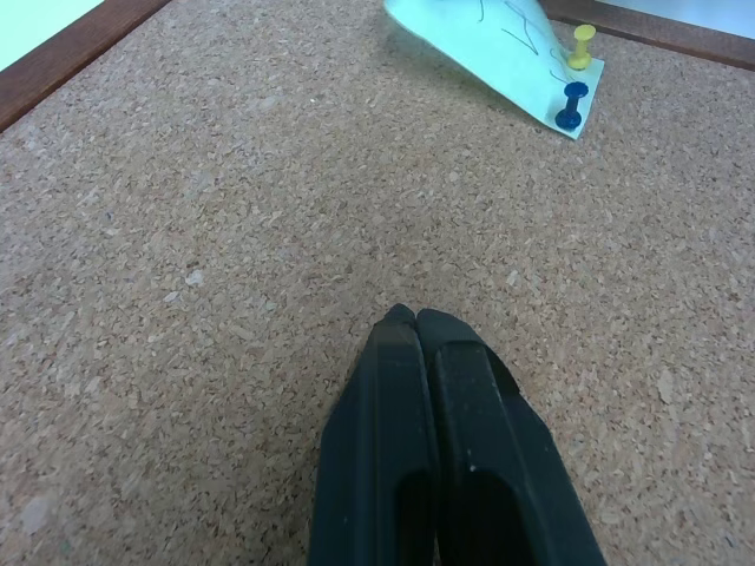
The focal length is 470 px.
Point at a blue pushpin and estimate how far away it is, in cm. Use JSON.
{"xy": [568, 118], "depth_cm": 14.4}
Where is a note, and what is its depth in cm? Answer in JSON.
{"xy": [501, 40], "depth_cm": 15.1}
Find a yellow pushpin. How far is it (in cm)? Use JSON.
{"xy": [580, 59], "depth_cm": 16.1}
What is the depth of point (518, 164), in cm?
13.7
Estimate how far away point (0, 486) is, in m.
0.09
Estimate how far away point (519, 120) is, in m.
0.15
